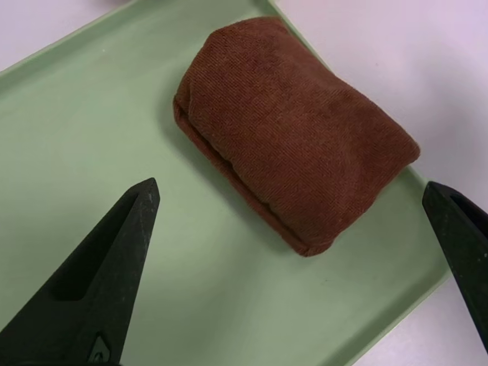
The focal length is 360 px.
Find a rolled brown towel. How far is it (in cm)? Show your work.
Pixel: (292, 127)
Endpoints: (204, 45), (367, 208)
Span in pixels = sqrt((367 - 204)**2 + (208 - 45)**2) = 231 px
Real span ~ 12.0 cm
Depth = focal length * real span / span in pixels = 360 * 12.0 / 231 = 18.7 cm
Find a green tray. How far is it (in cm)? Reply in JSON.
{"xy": [9, 167], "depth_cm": 22.0}
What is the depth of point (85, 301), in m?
0.07
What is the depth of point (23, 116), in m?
0.23
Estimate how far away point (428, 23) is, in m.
0.27
